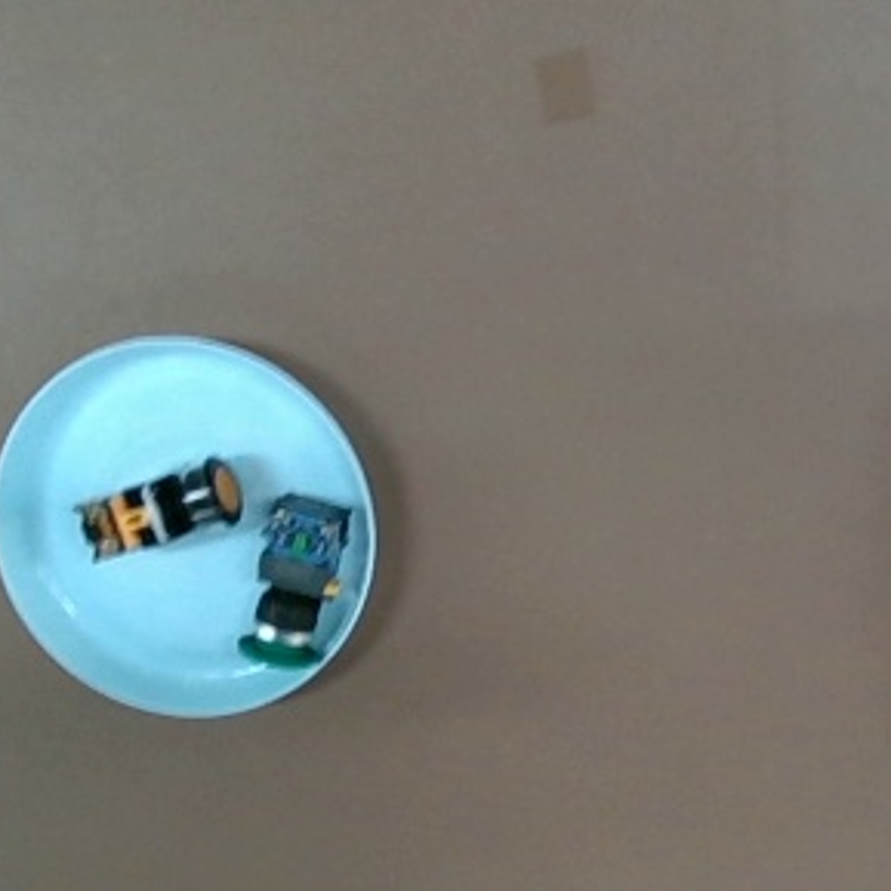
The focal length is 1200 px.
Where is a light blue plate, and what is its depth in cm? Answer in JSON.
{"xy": [143, 624], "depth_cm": 59.5}
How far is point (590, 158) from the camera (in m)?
0.55
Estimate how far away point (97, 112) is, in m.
0.55
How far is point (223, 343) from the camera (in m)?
0.56
